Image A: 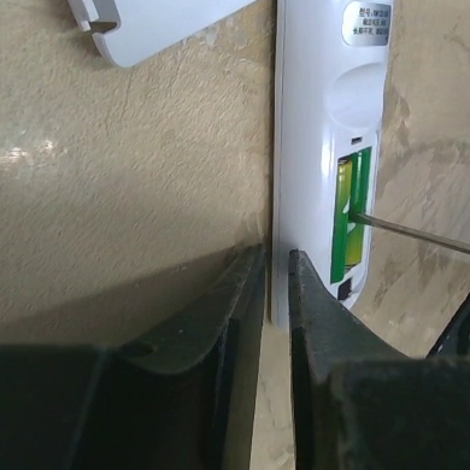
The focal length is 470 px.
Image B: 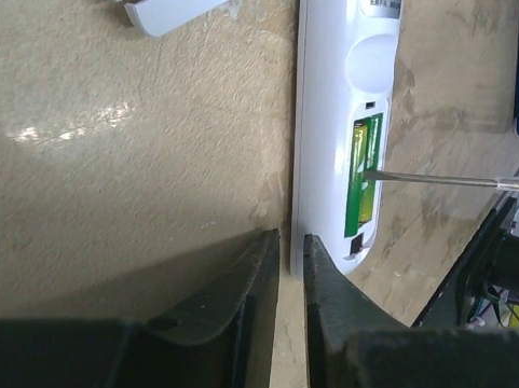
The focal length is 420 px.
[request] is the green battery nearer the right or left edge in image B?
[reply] Right.
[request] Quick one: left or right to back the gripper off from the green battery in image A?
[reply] Left.
